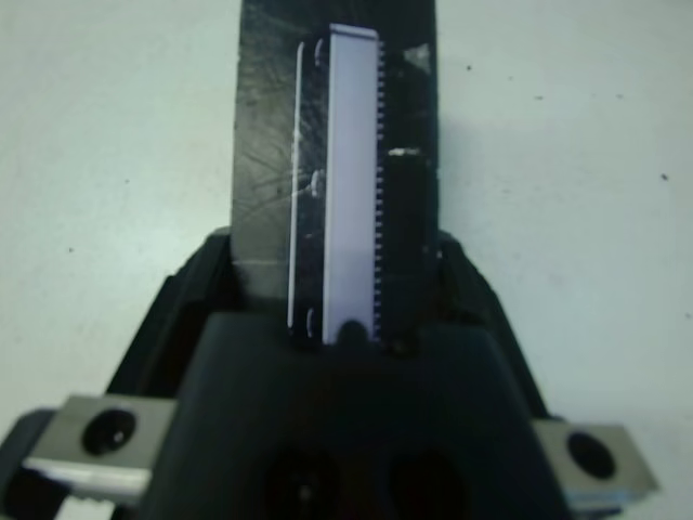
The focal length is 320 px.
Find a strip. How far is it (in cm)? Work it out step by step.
Position in the image: (353, 184)
Edge pixels: (327, 183), (376, 184)
Size in pixels = √((376 − 327)² + (184 − 183)²) = 49 px
True size ≈ 1.4 cm
Depth = focal length × true size ÷ size in pixels = 320 × 1.4 ÷ 49 = 9.1 cm
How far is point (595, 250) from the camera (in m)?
0.112
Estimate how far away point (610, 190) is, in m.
0.118
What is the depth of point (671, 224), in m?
0.115
